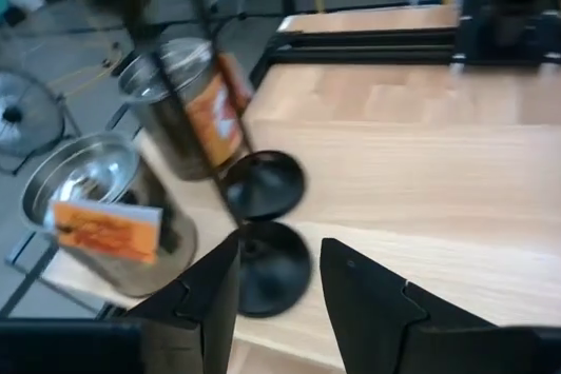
From the gripper, is the metal tin near 95,170 toward the left or right edge of the image? -> Left.
In the picture, would the black candle stick holder near 267,174 be moved right or left to get to the metal tin near 95,170? -> Left.
Is advancing the gripper 10 inches enough to take its fingertips past the black candle stick holder near 267,174? -> Yes.
